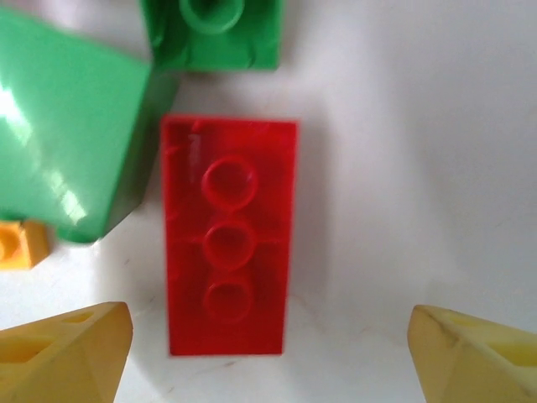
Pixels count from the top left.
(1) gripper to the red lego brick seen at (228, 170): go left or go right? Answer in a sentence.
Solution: In this image, the red lego brick sits on the gripper's left.
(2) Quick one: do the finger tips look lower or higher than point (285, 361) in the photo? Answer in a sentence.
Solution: In the photo, the finger tips appear higher than point (285, 361).
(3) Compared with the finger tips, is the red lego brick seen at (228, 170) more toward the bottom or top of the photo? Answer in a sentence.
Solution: The red lego brick seen at (228, 170) is closer to the top edge than the finger tips.
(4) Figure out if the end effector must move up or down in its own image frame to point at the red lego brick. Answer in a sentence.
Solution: In the wrist camera image, pointing straight at the red lego brick requires the gripper to move up.
